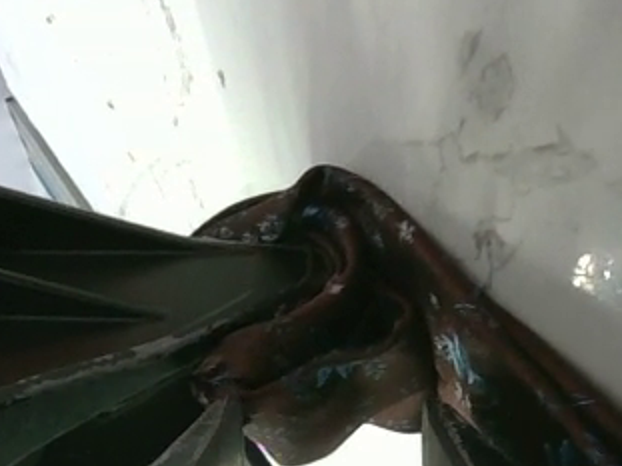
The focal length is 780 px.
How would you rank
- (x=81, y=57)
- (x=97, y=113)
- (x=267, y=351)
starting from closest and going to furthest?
(x=267, y=351), (x=81, y=57), (x=97, y=113)

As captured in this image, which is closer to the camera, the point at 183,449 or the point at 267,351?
the point at 183,449

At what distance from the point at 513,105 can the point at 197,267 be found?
0.084m

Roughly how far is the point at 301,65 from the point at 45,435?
9.2cm

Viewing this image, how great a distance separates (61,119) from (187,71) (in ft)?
1.008

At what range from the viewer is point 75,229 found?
0.569ft

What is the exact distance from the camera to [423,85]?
0.135m

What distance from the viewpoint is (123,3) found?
28.1cm

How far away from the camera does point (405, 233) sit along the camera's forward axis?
155mm

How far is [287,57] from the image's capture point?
17.8cm

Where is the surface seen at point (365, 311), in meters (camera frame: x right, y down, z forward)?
(0.012, 0.017, 0.166)

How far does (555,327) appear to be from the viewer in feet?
0.417

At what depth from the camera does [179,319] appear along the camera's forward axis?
0.522ft

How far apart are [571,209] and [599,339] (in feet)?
0.071

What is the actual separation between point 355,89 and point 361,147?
1.3 centimetres

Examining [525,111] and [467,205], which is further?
[467,205]

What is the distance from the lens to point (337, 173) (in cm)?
17.0

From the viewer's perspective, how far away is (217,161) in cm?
25.8

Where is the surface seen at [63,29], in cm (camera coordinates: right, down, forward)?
(-12.1, -9.9, 39.7)

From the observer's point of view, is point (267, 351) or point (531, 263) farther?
point (267, 351)

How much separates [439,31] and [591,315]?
0.164 ft

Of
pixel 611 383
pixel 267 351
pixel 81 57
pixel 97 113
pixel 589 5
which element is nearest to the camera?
pixel 589 5

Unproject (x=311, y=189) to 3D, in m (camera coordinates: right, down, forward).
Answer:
(0.000, -0.009, 0.175)
